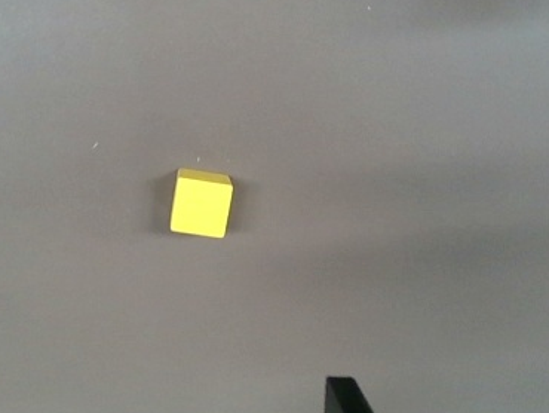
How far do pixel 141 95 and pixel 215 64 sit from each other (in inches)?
2.96

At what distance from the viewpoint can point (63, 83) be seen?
1.674ft

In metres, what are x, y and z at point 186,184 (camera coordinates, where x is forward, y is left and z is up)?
(0.502, 0.078, 0.019)

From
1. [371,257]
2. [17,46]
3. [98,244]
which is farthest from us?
[371,257]

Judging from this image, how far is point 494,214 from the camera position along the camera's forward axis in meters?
0.604

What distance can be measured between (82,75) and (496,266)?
45.3cm

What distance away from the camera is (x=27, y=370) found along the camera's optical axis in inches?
22.55

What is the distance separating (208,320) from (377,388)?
19.7 centimetres

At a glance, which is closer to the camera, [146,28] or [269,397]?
[146,28]

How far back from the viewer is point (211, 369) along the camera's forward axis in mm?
601

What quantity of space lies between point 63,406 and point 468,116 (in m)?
0.504

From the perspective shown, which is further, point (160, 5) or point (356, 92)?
point (356, 92)

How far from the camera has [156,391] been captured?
0.599 m

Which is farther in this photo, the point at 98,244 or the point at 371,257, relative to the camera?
the point at 371,257

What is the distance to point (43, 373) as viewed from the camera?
1.890 ft

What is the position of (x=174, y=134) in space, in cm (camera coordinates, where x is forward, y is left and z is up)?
(53.7, 9.5, 6.8)

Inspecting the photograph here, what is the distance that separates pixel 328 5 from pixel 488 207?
0.839 ft

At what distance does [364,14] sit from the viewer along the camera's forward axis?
537mm

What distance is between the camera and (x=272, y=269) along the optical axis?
1.918ft

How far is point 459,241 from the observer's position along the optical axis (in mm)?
606

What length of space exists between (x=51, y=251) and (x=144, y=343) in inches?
5.30

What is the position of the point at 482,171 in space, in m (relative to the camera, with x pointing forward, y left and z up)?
(0.591, -0.202, 0.035)

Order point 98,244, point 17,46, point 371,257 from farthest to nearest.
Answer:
point 371,257, point 98,244, point 17,46
